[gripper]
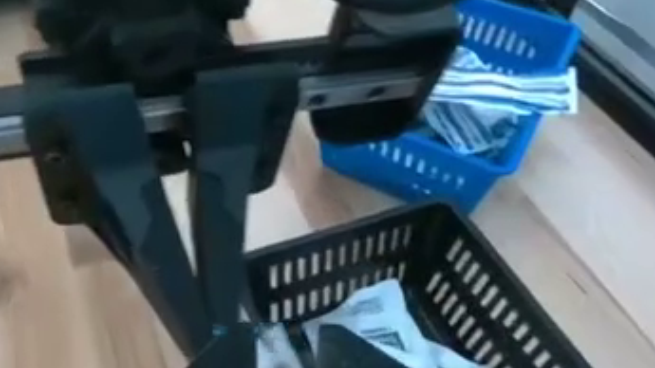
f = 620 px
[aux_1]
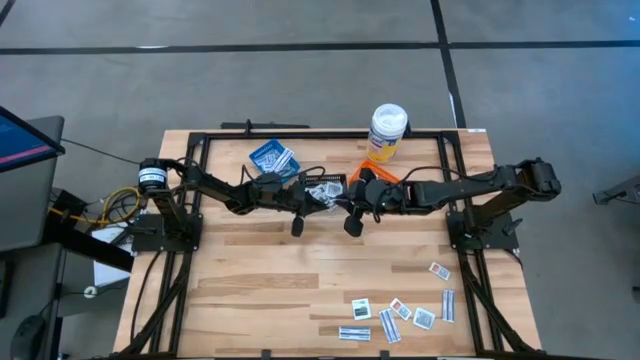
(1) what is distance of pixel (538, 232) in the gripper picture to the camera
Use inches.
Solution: 14.3
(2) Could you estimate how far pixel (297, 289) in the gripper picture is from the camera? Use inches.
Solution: 11.1
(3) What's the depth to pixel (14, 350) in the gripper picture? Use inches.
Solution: 10.6
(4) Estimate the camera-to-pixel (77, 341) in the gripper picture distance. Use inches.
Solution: 10.8
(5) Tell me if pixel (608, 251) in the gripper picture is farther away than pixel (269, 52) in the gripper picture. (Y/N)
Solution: Y
